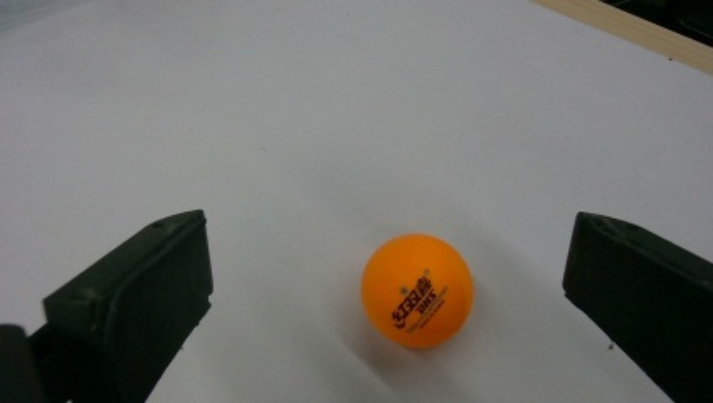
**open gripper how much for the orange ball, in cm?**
3.7 cm, roughly.

